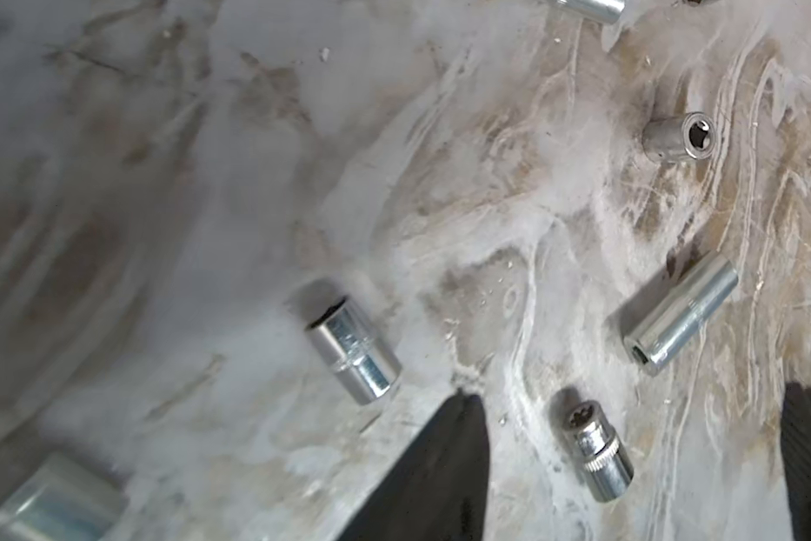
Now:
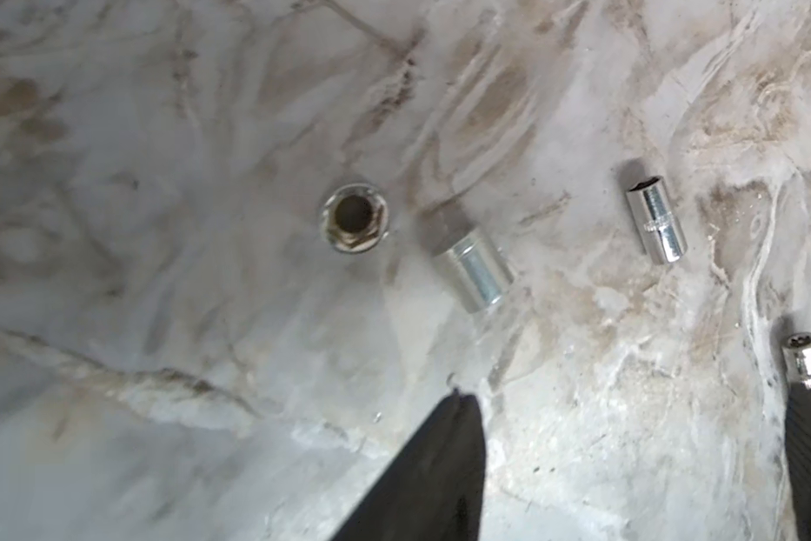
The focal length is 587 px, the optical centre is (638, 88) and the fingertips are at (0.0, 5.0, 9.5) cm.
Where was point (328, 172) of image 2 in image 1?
out of view
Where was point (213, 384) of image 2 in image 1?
out of view
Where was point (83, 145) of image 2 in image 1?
out of view
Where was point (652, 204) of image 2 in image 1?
[340, 337]
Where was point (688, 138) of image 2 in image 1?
[397, 229]
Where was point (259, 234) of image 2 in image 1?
out of view
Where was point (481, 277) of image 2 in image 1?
[58, 529]
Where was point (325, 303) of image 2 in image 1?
out of view
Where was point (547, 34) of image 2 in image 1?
[144, 162]
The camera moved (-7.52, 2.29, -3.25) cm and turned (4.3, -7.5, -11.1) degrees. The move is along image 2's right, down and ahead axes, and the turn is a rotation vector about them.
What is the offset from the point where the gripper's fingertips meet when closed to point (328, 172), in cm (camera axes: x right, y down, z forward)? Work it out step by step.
In image 1: out of view, so can't triangulate
Depth by eye ~ 15.9 cm
Right of the camera ~ -8.4 cm
Down from the camera ~ 2.1 cm
Offset = (right, down, depth) - fingertips = (-8.4, 2.1, 15.9) - (0.0, 5.0, 9.5) = (-8.4, -2.9, 6.4) cm
Between the fingers? no
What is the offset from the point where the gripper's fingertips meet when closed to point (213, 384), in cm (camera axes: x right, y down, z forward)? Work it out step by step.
In image 1: out of view, so can't triangulate
Depth by eye ~ 14.3 cm
Right of the camera ~ -10.4 cm
Down from the camera ~ 6.7 cm
Offset = (right, down, depth) - fingertips = (-10.4, 6.7, 14.3) - (0.0, 5.0, 9.5) = (-10.4, 1.7, 4.8) cm
Between the fingers? no
